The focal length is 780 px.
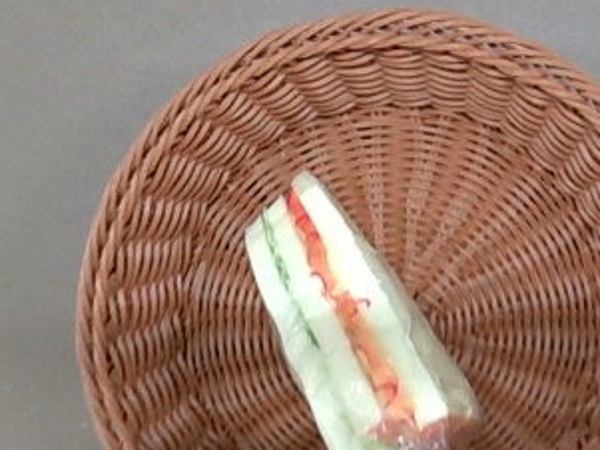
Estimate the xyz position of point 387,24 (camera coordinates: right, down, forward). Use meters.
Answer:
(0.039, -0.086, 0.341)

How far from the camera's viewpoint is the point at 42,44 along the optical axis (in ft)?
1.388

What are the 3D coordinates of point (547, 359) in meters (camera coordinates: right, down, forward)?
(0.126, 0.069, 0.380)

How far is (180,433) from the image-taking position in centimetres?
39.5

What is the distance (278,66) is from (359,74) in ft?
0.124

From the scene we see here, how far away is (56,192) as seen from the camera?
0.426m

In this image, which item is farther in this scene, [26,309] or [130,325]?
[26,309]

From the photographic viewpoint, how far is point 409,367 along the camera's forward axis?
11.39 inches

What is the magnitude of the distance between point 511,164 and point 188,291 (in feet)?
0.577

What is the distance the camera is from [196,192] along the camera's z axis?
15.35 inches

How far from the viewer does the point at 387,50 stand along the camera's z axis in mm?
348

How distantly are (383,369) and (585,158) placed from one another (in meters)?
0.143

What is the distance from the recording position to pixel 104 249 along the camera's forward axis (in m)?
0.365

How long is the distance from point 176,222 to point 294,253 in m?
0.073

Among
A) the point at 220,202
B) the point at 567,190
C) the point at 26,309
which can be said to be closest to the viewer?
the point at 567,190

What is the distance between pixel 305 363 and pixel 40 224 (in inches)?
7.40

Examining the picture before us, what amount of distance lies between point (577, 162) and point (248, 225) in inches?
6.49

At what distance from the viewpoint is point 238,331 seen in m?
0.401

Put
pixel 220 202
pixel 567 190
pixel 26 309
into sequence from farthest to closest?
1. pixel 26 309
2. pixel 220 202
3. pixel 567 190

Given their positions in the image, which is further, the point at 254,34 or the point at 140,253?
the point at 254,34

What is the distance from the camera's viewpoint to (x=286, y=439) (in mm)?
401

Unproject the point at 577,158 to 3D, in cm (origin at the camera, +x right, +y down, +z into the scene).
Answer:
(13.0, -3.2, 35.2)

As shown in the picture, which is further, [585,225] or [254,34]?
[254,34]
